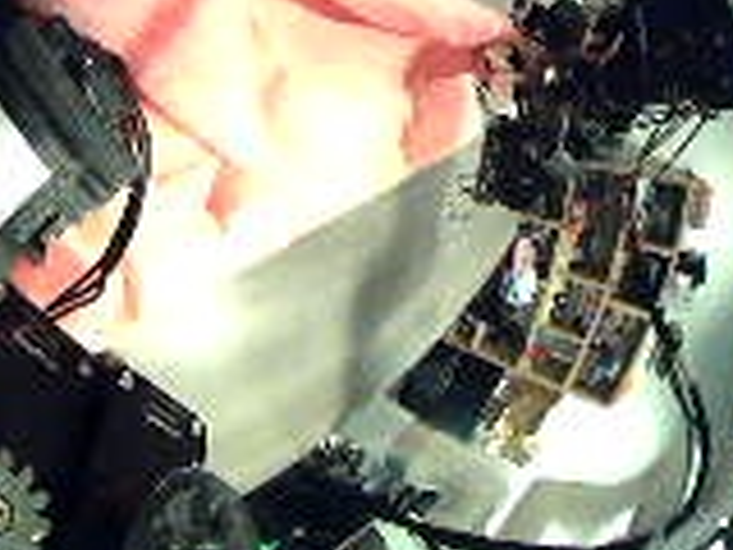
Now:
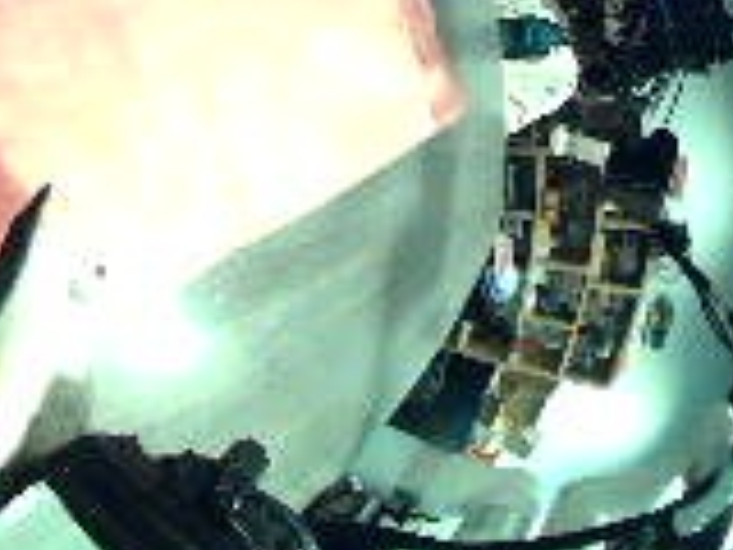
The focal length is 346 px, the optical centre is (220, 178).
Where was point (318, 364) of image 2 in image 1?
[328, 322]
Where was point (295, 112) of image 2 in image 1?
[328, 129]
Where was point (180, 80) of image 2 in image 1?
[251, 109]
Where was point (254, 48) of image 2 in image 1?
[302, 83]
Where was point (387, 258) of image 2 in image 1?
[394, 246]
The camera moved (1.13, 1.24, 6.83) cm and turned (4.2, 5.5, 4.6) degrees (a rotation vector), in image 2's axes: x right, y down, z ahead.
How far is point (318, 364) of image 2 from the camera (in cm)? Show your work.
Same point in image 1: (328, 322)
Lens distortion: too large to triangulate
Estimated depth ~ 22.4 cm
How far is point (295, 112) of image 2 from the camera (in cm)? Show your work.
Same point in image 1: (328, 129)
Lens distortion: small
Without the rotation = (328, 129) rotated by (-4.2, -5.5, -4.6) degrees = (289, 149)
Parallax in y = 149 - 112 = 37 px
Pixels from centre = 149 - 178 = -29 px
Depth = (focal length * move down - pixels from centre * move ahead) / parallax = (346 * 1.24 - (-29) * 6.83) / 37 = (429.04 - (-198.07)) / 37 = 627.11 / 37 = 16.9 cm
